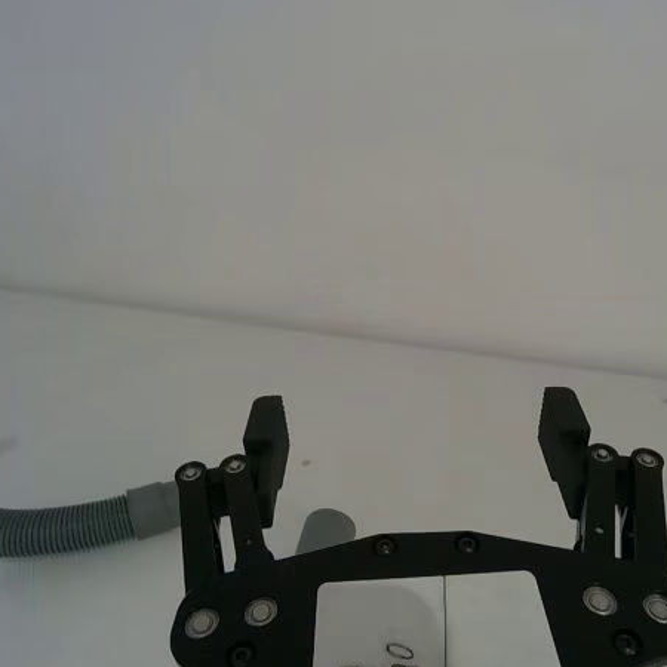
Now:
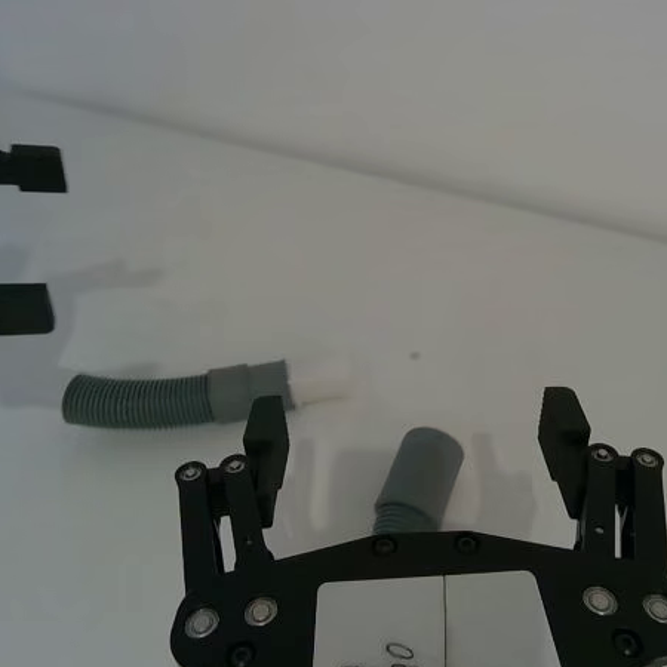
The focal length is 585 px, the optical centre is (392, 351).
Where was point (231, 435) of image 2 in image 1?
[154, 543]
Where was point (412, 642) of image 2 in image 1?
on the gripper
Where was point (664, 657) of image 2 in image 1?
on the gripper
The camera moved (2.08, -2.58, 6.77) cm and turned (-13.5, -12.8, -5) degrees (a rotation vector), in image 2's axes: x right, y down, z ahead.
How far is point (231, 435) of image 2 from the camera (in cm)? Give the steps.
Same point in image 1: (154, 543)
Lens distortion: small
With the camera's turn undone = (154, 543) rotated by (13.5, 12.8, 5) degrees = (294, 378)
Disparity in x = 294 − 231 = 63 px
Pixels from centre = 294 − 392 = -98 px
Depth = (focal length × move right − pixels from centre × move ahead) ÷ disparity = (585 × 2.08 − (-98) × 6.77) ÷ 63 = (1216.8 − (-663.46)) ÷ 63 = 1880.26 ÷ 63 = 29.8 cm
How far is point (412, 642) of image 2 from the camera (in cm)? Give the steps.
Same point in image 1: it moves with the camera, so can't triangulate
Estimated depth ≈ 10.1 cm
